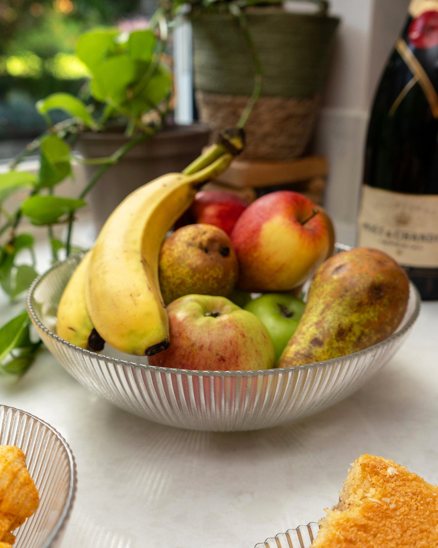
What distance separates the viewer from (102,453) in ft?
1.09

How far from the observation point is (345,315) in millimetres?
350

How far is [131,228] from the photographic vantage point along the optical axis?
0.39 metres

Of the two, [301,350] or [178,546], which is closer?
[178,546]

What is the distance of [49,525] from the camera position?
21cm

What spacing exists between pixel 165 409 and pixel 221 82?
0.57 m

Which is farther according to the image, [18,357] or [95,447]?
[18,357]

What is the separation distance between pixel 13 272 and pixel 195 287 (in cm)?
37

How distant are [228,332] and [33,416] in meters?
0.12

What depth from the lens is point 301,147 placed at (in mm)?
803

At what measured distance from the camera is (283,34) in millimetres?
680

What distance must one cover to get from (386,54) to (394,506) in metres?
0.69

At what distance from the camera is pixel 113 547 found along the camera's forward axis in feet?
0.86

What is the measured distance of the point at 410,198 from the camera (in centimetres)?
54

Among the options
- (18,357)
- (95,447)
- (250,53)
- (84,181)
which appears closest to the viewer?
(95,447)

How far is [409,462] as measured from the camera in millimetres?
327

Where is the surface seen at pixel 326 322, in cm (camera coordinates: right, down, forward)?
(7, 3, 35)

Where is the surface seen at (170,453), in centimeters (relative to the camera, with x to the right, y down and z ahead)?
(-3, 12, 33)

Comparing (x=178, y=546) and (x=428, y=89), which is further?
(x=428, y=89)

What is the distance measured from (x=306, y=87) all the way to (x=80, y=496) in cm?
62

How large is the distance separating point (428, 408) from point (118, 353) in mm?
244

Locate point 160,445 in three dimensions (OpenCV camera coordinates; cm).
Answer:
(-4, 11, 34)

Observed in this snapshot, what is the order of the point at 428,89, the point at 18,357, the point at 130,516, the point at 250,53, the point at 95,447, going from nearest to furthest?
the point at 130,516 → the point at 95,447 → the point at 18,357 → the point at 428,89 → the point at 250,53
